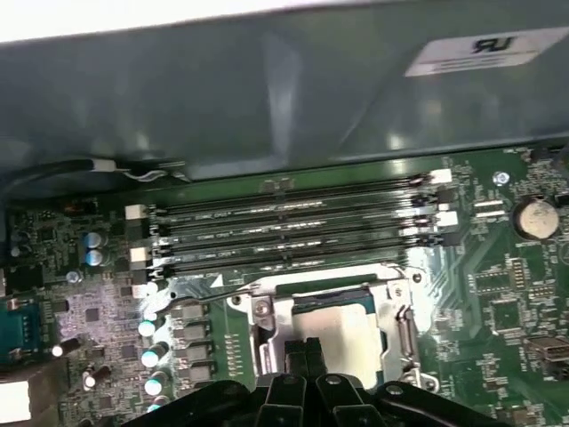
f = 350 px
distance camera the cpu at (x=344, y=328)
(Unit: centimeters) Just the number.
17.4
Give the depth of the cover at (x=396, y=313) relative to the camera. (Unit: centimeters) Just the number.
17.7
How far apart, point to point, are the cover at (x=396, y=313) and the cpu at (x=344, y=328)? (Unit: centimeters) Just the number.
2.8
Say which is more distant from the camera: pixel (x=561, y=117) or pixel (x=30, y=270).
pixel (x=30, y=270)
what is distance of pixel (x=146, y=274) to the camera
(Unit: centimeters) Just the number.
16.4
